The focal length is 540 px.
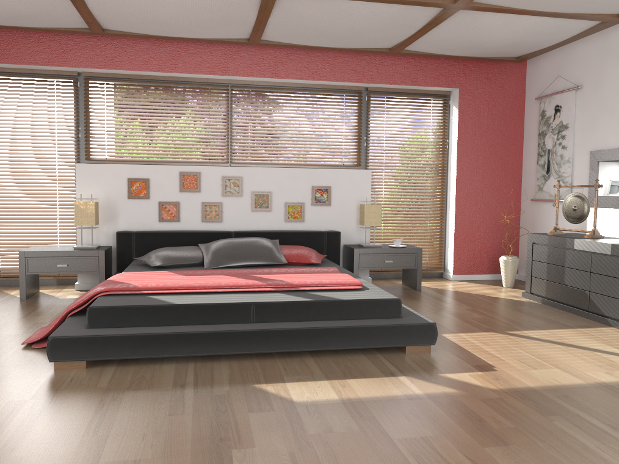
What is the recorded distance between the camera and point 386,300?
11.0 ft

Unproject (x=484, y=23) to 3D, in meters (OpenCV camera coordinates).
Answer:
(1.43, -1.70, 4.43)

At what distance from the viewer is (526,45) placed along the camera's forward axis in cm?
500

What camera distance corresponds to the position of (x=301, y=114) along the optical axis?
5.73m

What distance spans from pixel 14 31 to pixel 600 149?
5.46 m

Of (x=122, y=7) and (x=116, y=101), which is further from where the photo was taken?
(x=116, y=101)

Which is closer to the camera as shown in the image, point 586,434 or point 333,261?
point 586,434

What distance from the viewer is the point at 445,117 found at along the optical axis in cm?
604

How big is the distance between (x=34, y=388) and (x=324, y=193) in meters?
3.50

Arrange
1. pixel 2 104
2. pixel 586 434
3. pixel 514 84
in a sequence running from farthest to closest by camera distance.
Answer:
pixel 514 84, pixel 2 104, pixel 586 434

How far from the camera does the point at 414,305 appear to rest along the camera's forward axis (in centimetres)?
465

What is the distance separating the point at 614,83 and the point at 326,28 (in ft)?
8.40

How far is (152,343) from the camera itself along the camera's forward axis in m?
2.93

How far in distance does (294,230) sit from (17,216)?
2.73 meters

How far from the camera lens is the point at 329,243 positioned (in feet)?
17.8

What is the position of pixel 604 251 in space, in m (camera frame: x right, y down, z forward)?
(2.22, 0.14, 4.08)

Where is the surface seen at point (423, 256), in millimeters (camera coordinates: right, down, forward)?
(1297, 273, 6136)

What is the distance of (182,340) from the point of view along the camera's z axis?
9.71ft

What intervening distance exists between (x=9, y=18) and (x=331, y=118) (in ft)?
10.1

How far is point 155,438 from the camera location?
209 cm

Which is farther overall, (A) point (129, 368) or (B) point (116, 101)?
(B) point (116, 101)

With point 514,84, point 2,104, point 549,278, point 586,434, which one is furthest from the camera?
point 514,84

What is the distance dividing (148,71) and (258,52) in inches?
43.2
